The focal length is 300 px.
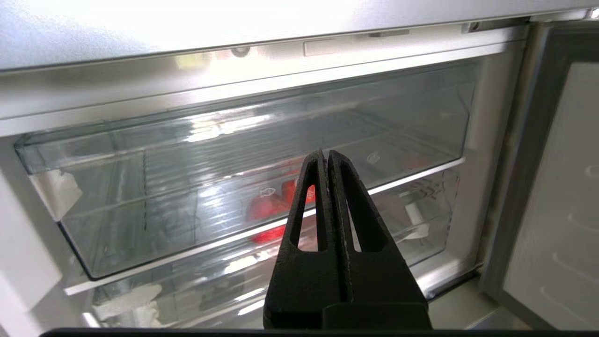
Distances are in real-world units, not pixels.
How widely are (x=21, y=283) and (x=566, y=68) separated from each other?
1.578 ft

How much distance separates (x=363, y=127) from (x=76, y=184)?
0.855ft

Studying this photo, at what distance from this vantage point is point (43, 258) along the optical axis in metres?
0.229

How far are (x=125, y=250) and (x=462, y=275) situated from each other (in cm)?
47.9

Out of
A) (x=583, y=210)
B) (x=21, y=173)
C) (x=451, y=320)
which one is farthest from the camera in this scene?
(x=451, y=320)

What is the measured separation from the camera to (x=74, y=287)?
0.824ft

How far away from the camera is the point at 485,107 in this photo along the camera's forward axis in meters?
0.337

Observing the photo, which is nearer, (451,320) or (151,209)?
(151,209)

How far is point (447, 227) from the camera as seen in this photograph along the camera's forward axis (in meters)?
0.436

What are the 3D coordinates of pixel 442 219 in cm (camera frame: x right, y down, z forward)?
(20.5, 7.2, 43.3)

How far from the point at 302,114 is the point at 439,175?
0.727 ft

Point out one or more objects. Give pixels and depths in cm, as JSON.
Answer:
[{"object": "tomato", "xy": [262, 211], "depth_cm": 30.7}, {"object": "closed drawer", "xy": [141, 215], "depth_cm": 25.7}]

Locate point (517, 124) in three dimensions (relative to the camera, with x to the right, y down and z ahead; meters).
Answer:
(0.232, -0.049, 0.319)

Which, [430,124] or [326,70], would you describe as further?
[430,124]

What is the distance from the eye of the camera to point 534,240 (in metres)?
0.343

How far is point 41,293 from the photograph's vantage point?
23.4 cm

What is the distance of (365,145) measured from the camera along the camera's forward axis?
33.1cm

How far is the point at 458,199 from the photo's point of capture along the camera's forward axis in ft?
1.333
